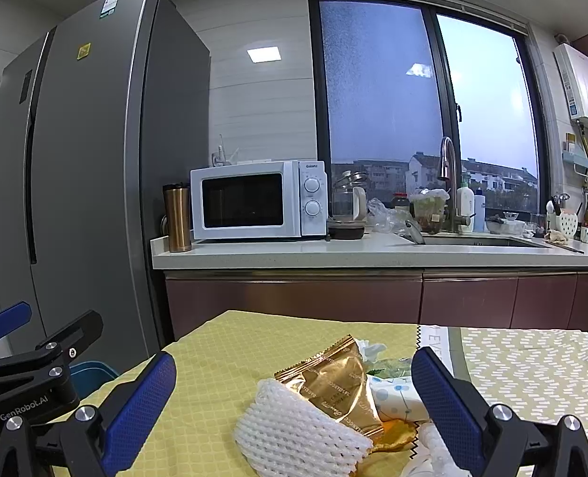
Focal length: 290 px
How far back from the lens is the point at 342,165, in mm? Just the number.
1379
Say how far the point at 253,96 is from the point at 460,224. Give it in mm. Just the number.
1113
How far off is the point at 342,165 from the point at 145,184, in mm? Just the number.
930
I want to know how far the point at 145,184 is from the camera. Give it in mm. Just the number.
759
Report the depth value at the point at 460,224. Give it in mm. Just the number.
1160
Distance of the point at 151,72 from camera < 400 millimetres?
No
